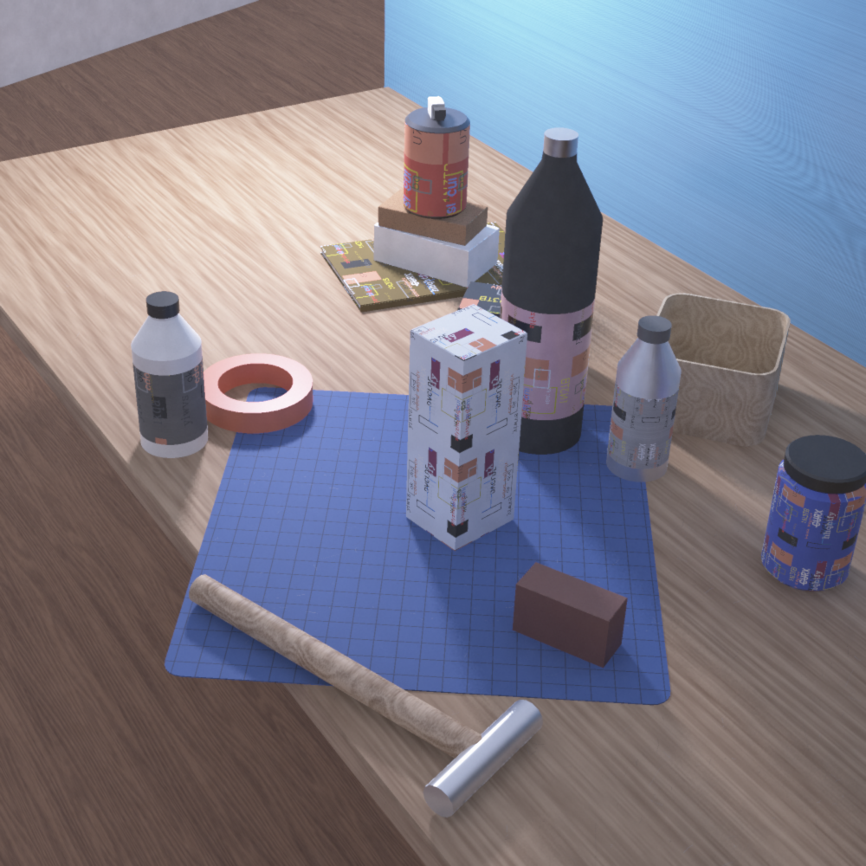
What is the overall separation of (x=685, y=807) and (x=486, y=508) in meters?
0.341

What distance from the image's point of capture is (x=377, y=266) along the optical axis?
169.3cm

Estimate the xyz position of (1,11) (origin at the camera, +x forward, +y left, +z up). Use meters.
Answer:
(3.804, 1.155, 1.127)

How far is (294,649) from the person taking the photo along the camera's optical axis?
1111 millimetres

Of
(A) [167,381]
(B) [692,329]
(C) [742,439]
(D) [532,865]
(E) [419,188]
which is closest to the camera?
(D) [532,865]

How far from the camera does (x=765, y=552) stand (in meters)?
1.235

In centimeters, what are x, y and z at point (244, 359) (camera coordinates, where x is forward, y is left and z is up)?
(147.1, 19.5, 7.6)

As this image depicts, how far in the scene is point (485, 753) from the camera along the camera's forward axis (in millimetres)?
1017

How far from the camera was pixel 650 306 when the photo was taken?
1.646 meters

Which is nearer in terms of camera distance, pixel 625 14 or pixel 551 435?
pixel 551 435

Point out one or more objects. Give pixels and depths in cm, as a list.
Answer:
- box (464, 424): 118.2 cm

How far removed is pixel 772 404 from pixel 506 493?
33.2cm

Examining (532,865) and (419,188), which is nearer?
(532,865)

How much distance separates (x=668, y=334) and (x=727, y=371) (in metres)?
0.115

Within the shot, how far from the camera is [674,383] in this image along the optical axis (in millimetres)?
1299

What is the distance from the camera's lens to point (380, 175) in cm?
194.2

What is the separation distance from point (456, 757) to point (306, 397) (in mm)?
501

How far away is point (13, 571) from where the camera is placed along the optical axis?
216.3cm
